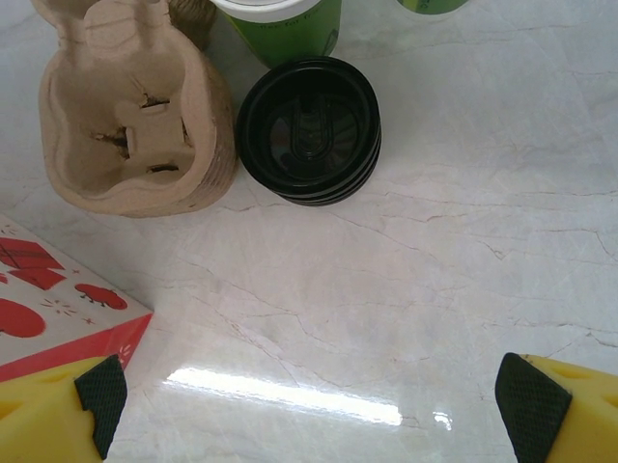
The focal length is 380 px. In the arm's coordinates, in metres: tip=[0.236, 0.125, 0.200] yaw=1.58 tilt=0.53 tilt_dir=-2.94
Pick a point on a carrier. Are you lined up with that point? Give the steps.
Carrier: pixel (135, 125)
Spot straight below the gripper: (338, 295)
Error right in the image ≈ -0.133 m
Error up in the image ≈ 0.119 m
Image right, in the arm's axes = (cos(yaw), sin(yaw)) = (cos(1.58), sin(1.58)) = (-0.009, 1.000)
Image up, in the arm's axes = (-sin(yaw), cos(yaw)) = (-1.000, -0.009)
Move = error right · image right + error up · image up = -0.133 · (-0.009, 1.000) + 0.119 · (-1.000, -0.009) = (-0.118, -0.134) m
Target = tip + move = (0.236, 0.125) + (-0.118, -0.134) = (0.118, -0.009) m
Length of the move = √((-0.118)² + (-0.134)²) = 0.179 m
Lined up (within 0.02 m)? 0.179 ≥ 0.02, so no
